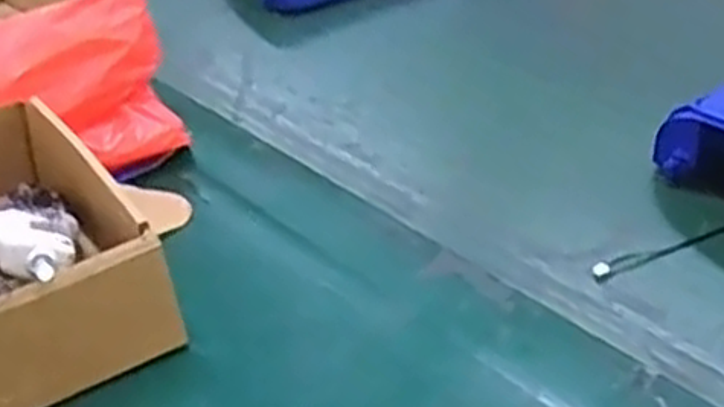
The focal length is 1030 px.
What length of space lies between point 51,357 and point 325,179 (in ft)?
0.743

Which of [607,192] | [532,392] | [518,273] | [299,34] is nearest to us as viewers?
[532,392]

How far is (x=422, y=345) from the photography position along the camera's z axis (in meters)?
0.530

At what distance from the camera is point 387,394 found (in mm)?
505

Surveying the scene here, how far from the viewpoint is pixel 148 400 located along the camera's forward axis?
52.2cm

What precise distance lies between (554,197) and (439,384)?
19.1cm

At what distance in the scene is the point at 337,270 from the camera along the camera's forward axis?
597 mm

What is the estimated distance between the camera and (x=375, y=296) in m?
0.573

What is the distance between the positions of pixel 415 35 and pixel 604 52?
156 millimetres

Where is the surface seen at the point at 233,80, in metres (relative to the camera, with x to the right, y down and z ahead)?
(-0.098, -0.095, 0.799)

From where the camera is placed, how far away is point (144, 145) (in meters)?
0.685

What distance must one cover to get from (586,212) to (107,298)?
291mm

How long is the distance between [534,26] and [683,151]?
0.863ft

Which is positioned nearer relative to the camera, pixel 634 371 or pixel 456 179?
pixel 634 371

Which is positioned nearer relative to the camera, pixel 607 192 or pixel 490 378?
pixel 490 378

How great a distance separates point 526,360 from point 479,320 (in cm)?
3.8

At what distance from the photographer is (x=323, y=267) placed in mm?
601

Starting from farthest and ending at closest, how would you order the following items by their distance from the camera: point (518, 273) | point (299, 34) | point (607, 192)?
point (299, 34)
point (607, 192)
point (518, 273)

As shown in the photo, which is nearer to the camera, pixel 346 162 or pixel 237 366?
pixel 237 366

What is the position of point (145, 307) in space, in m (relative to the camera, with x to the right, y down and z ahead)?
(-0.108, 0.052, 0.527)

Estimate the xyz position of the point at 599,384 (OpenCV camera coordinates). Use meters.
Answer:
(0.117, 0.089, 0.501)

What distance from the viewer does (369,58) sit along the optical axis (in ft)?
2.718

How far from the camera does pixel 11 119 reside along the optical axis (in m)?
0.640
